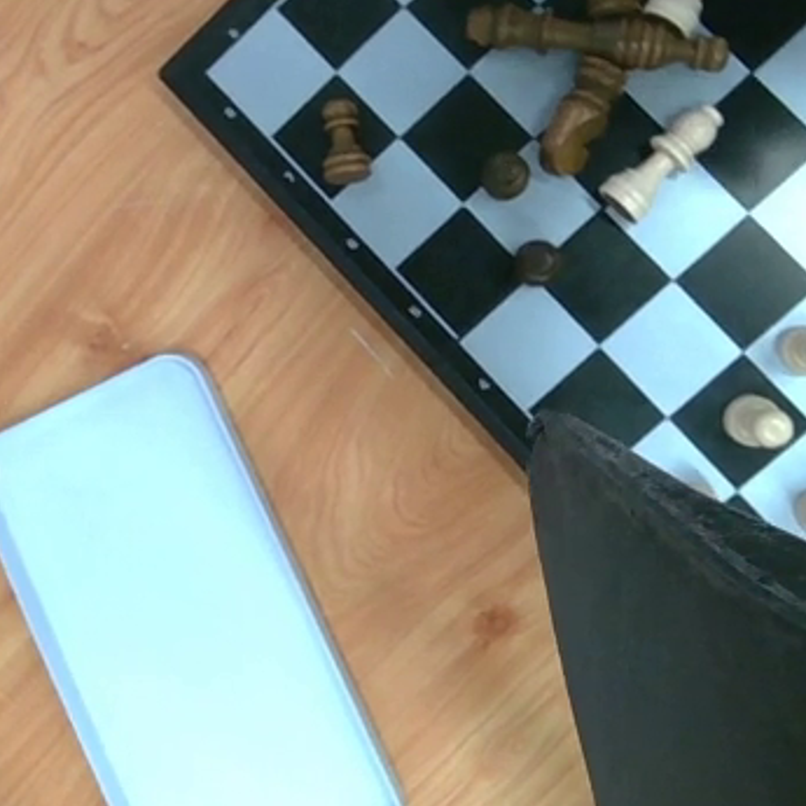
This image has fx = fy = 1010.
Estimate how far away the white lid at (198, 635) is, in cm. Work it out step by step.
Real span: about 10.2 cm
Edge pixels: (62, 698), (304, 587)
Span in pixels = sqrt((304 - 62)^2 + (698 - 587)^2) = 266 px
Depth = focal length * real span / span in pixels = 1010 * 10.2 / 266 = 38.7 cm
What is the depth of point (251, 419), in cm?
37.0
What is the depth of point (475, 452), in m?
0.355
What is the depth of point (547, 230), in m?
0.335
